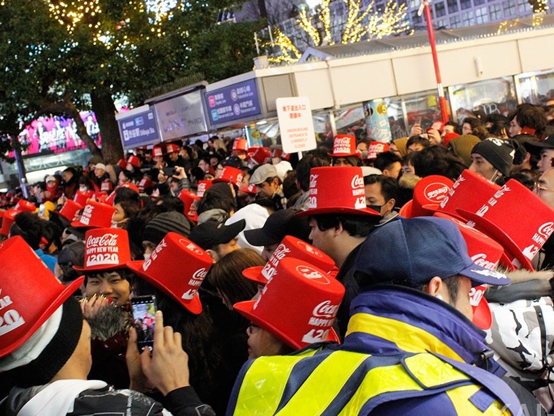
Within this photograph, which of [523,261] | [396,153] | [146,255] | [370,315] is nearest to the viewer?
[370,315]

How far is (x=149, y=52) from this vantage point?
17.7m

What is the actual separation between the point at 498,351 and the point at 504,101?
12.8 metres

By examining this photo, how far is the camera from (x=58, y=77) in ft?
56.4

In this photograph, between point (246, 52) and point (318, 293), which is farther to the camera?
point (246, 52)

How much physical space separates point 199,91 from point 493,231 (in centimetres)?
1079

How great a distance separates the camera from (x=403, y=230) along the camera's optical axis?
1.95 metres

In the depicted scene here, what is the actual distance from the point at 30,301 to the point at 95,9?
674 inches

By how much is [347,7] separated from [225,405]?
52.1 meters

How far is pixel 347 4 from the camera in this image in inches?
1880

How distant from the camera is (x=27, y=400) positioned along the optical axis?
2.23 m

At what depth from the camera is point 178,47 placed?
18118mm

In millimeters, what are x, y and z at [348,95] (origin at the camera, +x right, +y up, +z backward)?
(1308, 2051, -12871)

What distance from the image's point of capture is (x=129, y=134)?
1788 cm

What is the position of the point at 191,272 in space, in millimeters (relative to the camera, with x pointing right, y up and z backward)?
(-425, -318, -3504)

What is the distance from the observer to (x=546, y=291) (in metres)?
2.85

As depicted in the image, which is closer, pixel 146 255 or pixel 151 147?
pixel 146 255

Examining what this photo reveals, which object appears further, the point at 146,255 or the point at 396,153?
the point at 396,153

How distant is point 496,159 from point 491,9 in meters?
63.7

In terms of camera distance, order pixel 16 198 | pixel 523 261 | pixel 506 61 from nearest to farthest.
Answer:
pixel 523 261
pixel 506 61
pixel 16 198

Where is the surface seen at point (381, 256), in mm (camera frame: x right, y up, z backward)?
(285, -133, -1927)

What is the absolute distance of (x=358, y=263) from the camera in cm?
199

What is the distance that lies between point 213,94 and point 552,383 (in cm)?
1102
